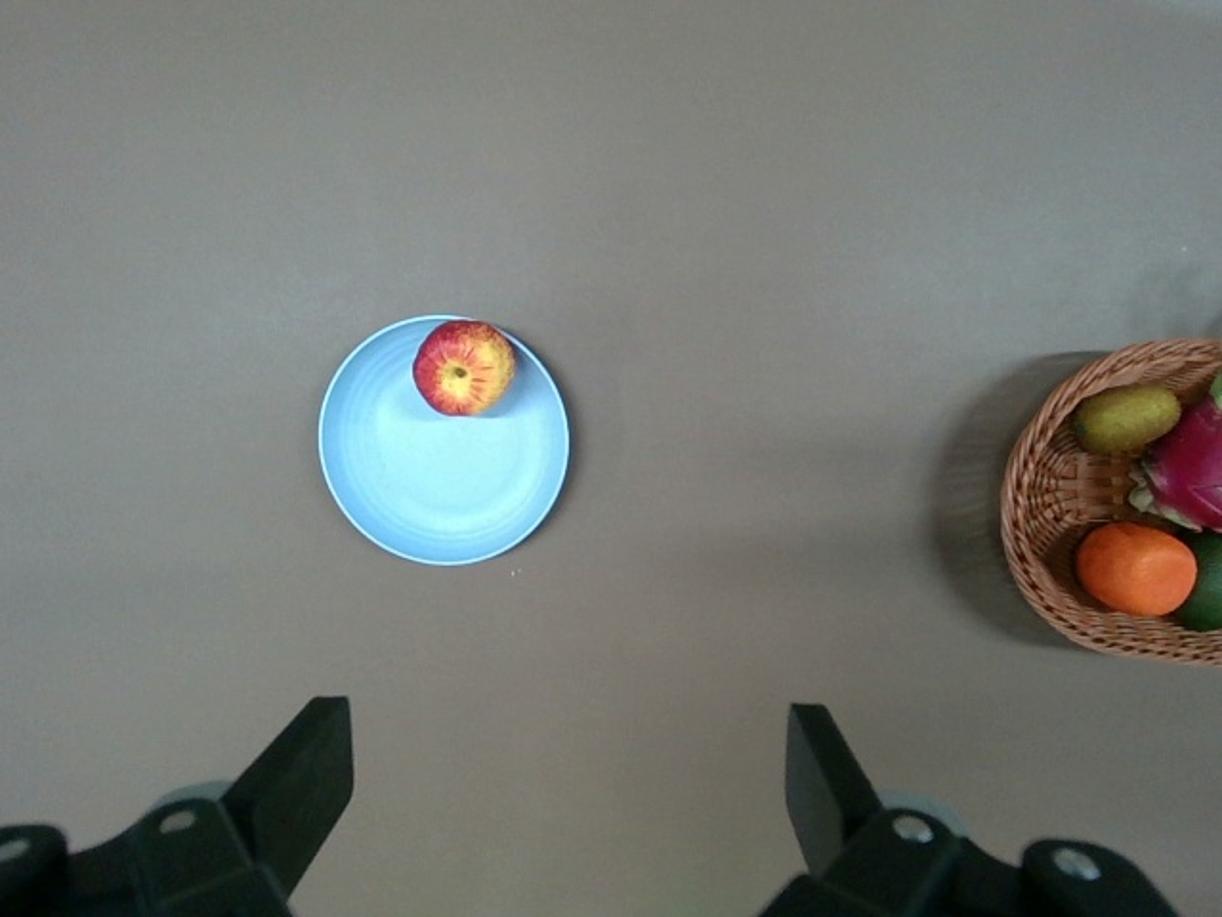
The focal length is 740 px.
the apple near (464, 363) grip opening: 7 centimeters
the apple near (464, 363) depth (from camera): 53 centimeters
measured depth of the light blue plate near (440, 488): 61 centimeters
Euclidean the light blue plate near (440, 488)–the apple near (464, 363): 12 centimeters
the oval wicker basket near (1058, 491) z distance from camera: 59 centimeters
